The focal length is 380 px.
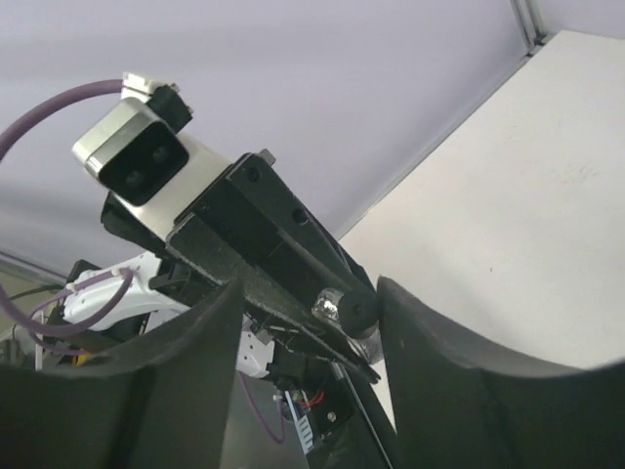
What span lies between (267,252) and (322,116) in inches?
23.44

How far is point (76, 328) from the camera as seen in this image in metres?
0.420

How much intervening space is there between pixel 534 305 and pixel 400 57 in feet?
1.650

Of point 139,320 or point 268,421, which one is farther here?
point 268,421

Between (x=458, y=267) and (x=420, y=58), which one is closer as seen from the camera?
(x=458, y=267)

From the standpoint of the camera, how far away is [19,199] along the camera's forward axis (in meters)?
0.649

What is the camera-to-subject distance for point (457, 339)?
0.279 feet

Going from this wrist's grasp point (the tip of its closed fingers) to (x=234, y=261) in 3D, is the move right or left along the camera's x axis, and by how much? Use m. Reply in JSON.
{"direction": "left", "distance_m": 0.038}

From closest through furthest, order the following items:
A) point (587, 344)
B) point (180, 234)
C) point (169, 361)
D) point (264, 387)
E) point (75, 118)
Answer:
point (169, 361)
point (180, 234)
point (587, 344)
point (75, 118)
point (264, 387)

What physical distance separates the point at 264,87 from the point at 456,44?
39.4cm

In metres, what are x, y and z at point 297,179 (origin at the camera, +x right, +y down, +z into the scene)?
(-0.035, -0.129, 0.815)

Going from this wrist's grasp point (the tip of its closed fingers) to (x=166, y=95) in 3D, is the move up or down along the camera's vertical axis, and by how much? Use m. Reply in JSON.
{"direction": "up", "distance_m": 0.088}

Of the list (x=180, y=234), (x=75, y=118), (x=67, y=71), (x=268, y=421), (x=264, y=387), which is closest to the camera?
(x=180, y=234)

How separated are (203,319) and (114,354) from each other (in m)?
0.025

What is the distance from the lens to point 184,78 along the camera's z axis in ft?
2.045

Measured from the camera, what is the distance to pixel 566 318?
497 mm

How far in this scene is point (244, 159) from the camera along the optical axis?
199 millimetres

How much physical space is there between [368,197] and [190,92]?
1.496 feet

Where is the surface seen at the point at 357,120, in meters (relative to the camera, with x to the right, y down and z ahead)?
(0.090, -0.242, 0.776)

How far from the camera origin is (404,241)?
730 mm

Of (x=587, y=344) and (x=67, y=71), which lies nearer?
(x=587, y=344)

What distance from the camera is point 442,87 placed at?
2.604 ft

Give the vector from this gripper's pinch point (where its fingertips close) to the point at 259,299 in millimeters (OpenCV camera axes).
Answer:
(-25, 12, 38)

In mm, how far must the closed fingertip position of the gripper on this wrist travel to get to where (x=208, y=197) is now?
84

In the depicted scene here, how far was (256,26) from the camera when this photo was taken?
614mm

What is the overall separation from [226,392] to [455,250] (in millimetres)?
597

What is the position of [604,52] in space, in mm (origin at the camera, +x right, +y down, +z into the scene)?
(498, -320, 646)
